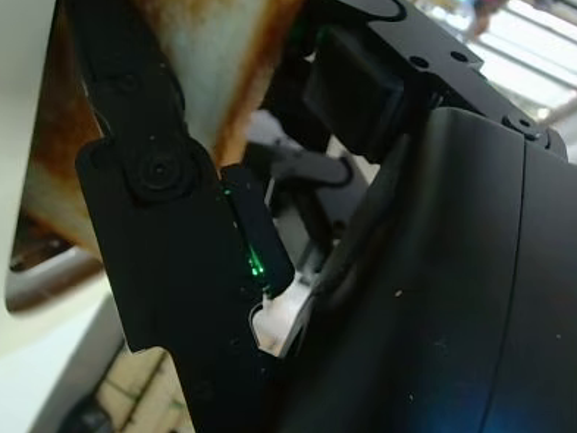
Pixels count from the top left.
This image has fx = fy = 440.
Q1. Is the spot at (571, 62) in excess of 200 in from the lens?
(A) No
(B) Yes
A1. (A) No

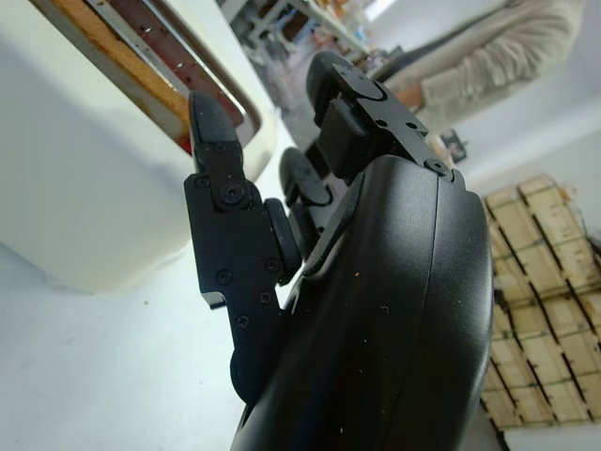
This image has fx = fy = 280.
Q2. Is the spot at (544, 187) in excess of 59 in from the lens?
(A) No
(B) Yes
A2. (B) Yes

